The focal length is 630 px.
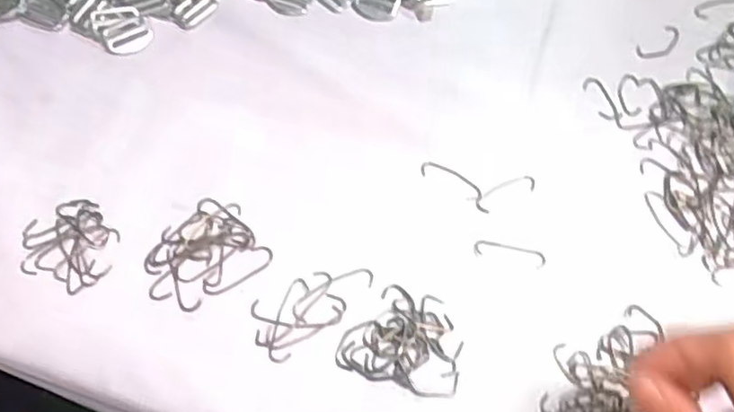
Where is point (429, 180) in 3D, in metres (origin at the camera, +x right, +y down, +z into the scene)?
(0.040, -0.016, 0.395)

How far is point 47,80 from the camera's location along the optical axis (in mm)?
427

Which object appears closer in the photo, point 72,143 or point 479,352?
point 479,352

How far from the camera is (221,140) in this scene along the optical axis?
413 mm

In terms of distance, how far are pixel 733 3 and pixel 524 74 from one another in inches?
6.73

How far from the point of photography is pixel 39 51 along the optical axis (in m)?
0.436

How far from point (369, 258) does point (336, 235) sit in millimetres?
25

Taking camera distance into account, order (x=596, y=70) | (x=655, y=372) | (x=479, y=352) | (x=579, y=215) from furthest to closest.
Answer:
(x=596, y=70) → (x=579, y=215) → (x=479, y=352) → (x=655, y=372)

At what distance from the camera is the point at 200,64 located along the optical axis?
0.441 m

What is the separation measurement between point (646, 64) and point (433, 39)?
0.148 metres

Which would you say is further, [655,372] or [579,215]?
[579,215]

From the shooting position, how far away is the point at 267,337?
354mm

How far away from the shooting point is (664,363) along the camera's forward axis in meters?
0.248

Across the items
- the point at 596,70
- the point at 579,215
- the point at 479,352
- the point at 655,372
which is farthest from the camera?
the point at 596,70

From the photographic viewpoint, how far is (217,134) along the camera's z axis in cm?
41.5

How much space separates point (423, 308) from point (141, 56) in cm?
26.1

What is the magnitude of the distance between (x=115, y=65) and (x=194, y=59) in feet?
0.173

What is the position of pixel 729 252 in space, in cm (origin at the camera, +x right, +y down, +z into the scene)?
(21.7, 2.8, 37.1)

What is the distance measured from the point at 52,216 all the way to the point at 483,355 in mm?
268

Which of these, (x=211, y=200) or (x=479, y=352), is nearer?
(x=479, y=352)

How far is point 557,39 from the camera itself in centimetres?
44.2

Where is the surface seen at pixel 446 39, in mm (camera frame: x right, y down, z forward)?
(56, -118, 442)

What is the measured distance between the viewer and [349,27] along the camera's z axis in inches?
17.81
